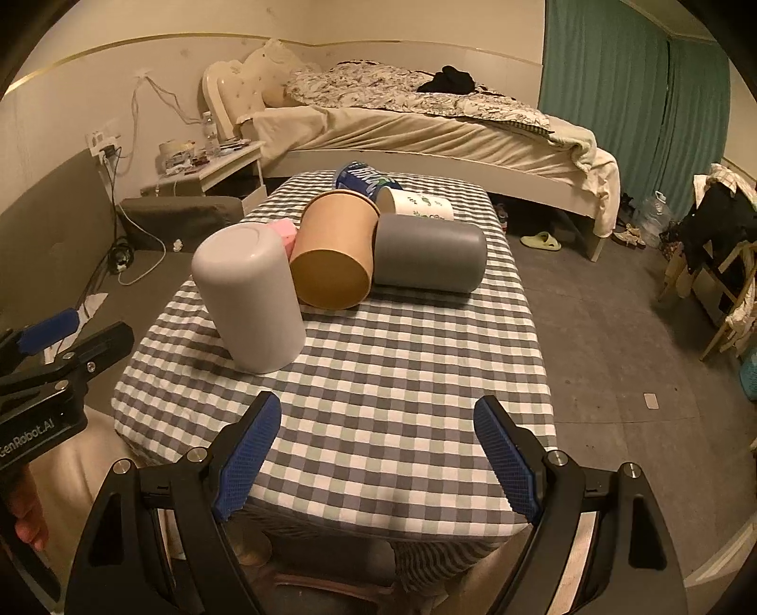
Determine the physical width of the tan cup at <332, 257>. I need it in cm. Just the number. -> 6.5
